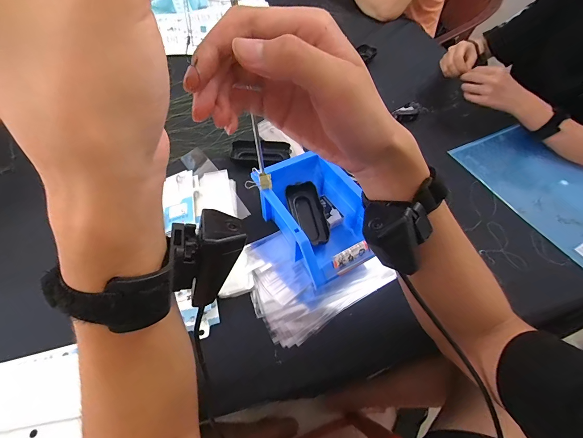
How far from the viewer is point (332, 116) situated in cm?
17.1

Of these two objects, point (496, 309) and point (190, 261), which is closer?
point (190, 261)

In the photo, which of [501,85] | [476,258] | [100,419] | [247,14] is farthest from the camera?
[501,85]

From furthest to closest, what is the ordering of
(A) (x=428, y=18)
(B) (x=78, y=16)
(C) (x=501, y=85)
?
1. (A) (x=428, y=18)
2. (C) (x=501, y=85)
3. (B) (x=78, y=16)

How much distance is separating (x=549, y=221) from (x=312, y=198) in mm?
435

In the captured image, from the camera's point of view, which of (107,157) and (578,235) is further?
(578,235)

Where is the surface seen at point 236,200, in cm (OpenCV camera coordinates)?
(-9.2, -3.0, 48.0)

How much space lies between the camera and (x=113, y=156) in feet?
0.338

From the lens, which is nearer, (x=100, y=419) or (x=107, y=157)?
(x=107, y=157)

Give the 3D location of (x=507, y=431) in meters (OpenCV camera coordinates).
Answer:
(0.223, 0.220, 0.295)

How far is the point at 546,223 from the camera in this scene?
512mm

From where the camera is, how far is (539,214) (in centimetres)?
52.2

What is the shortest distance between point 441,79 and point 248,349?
0.750 metres

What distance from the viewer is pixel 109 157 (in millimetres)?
103

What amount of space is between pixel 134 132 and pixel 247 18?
99mm

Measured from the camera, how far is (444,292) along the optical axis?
0.286 metres

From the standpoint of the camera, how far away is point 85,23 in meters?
0.086

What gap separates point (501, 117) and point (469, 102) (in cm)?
7.4

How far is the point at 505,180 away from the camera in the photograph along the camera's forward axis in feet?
1.887

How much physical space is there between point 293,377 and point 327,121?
0.334 m

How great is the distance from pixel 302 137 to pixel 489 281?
0.240 meters

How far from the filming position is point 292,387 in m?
0.370

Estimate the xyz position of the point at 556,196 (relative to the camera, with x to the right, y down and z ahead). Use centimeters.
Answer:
(51.9, -4.4, 55.9)
